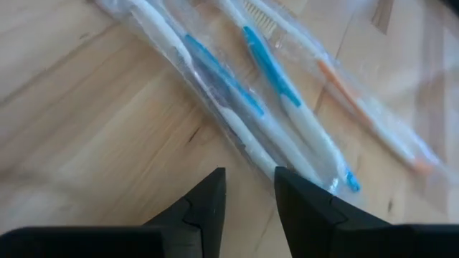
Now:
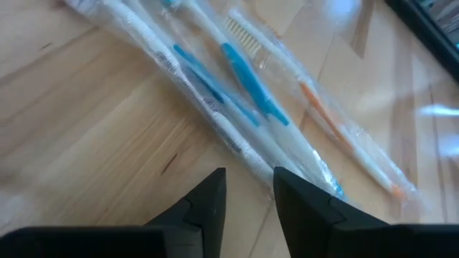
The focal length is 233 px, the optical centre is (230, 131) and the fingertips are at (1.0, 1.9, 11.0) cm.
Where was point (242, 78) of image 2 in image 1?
[258, 59]
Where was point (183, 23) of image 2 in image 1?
[204, 6]
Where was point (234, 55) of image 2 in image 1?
[250, 35]
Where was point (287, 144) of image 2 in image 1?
[300, 125]
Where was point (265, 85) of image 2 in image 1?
[280, 65]
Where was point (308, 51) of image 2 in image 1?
[325, 29]
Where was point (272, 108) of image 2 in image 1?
[285, 88]
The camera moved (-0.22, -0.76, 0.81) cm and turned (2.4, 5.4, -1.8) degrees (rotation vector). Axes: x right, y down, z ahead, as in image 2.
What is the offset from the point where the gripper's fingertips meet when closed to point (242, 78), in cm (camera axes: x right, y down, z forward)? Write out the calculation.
Match in image 1: (258, 59)
Lens distortion: small
Without the rotation = (258, 59) rotated by (-2.4, -5.4, 1.8) degrees = (238, 71)
Shift in y = 71 - 78 = -7 px, too small to triangulate
Depth by eye ~ 13.6 cm
Right of the camera = (x - centre x) * depth / focal length = (242 - 230) * 13.6 / 233 = 0.7 cm
Down from the camera = (y - centre y) * depth / focal length = (78 - 131) * 13.6 / 233 = -3.1 cm
From the fingertips = (right, down, depth) - fingertips = (0.7, -3.1, 13.6) - (1.0, 1.9, 11.0) = (-0.3, -5.0, 2.6) cm
Would closing now pinch that exact spot? no
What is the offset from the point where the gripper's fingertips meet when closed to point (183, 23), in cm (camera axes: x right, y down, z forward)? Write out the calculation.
Match in image 1: (204, 6)
Lens distortion: small
Without the rotation = (204, 6) rotated by (-2.4, -5.4, 1.8) degrees = (186, 16)
Shift in y = 16 - 23 = -7 px, too small to triangulate
Depth by eye ~ 13.7 cm
Right of the camera = (x - centre x) * depth / focal length = (183 - 230) * 13.7 / 233 = -2.8 cm
Down from the camera = (y - centre y) * depth / focal length = (23 - 131) * 13.7 / 233 = -6.4 cm
From the fingertips = (right, down, depth) - fingertips = (-2.8, -6.4, 13.7) - (1.0, 1.9, 11.0) = (-3.8, -8.3, 2.7) cm
Would closing now pinch that exact spot? no
